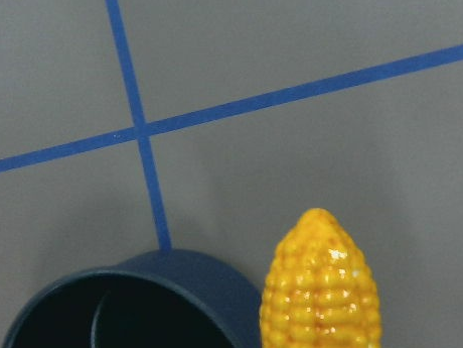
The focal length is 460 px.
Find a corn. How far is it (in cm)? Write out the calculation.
Pixel: (318, 311)
Edge pixels: (262, 305), (377, 305)
Apparent size = 377 - 262 = 115 px
Physical size ≈ 3.8 cm
Depth = focal length × physical size / apparent size = 460 × 3.8 / 115 = 15.2 cm
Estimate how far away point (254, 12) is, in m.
0.331
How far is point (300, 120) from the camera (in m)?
0.326
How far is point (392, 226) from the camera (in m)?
0.314
